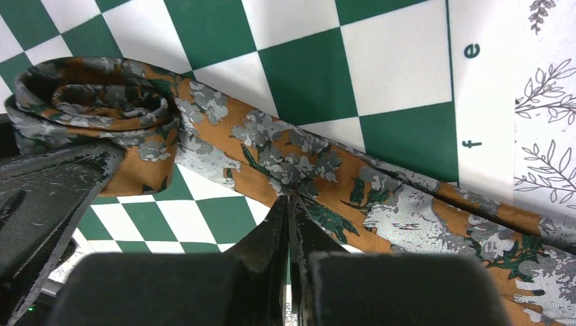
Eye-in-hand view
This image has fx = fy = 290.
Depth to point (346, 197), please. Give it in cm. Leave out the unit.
13.4
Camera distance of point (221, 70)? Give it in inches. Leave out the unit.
5.5
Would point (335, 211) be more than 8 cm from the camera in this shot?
yes
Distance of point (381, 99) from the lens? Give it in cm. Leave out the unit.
12.2
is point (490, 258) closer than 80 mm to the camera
no
